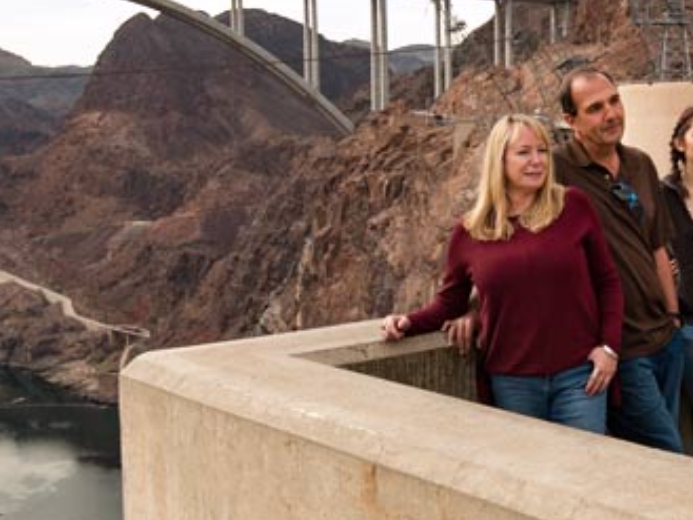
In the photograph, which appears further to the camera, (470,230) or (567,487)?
(470,230)

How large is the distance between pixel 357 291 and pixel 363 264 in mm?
1193

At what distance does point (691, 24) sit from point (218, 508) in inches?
2151

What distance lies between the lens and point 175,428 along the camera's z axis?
160 inches

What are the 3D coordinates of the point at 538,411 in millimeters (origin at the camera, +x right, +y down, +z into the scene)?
(607, 480, 4315)

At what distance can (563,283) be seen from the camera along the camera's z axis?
4201 millimetres

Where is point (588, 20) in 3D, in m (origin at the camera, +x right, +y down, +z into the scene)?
(11.94, -11.80, 67.78)

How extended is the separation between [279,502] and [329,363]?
986 mm

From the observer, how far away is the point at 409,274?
52.3 meters

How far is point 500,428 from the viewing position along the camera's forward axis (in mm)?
3149

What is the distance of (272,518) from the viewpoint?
354cm

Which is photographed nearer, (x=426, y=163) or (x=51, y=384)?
(x=426, y=163)

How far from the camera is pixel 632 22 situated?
59886mm

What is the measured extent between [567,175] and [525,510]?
2.07 meters

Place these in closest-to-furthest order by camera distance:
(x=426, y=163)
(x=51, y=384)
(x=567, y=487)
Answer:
(x=567, y=487) < (x=426, y=163) < (x=51, y=384)

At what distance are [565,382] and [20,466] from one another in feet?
195

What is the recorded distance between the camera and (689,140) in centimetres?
471

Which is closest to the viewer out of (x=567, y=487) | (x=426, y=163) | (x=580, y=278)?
(x=567, y=487)

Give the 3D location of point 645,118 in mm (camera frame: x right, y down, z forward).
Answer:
(5951, -2816, 27175)

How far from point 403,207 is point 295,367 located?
173 ft

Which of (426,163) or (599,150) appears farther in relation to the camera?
(426,163)

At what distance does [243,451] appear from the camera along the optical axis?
3682 mm

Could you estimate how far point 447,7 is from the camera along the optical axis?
62.3 metres
